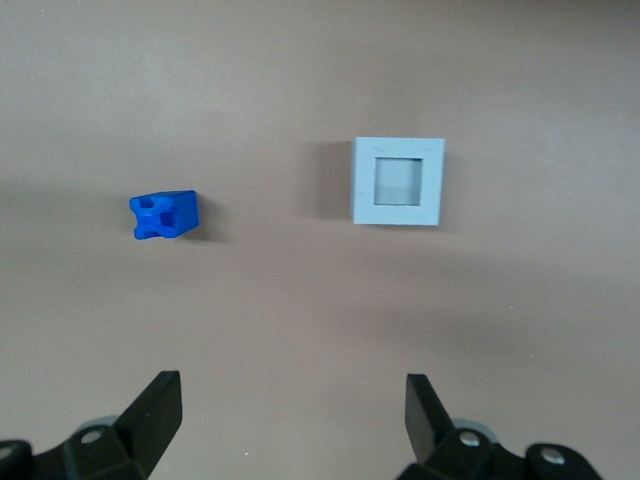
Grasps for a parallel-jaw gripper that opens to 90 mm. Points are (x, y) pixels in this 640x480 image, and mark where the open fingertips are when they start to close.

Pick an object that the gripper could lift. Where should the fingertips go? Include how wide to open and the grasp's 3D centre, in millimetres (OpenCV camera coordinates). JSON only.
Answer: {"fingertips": [[155, 176], [164, 253]], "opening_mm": 86, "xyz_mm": [-182, -27, 425]}

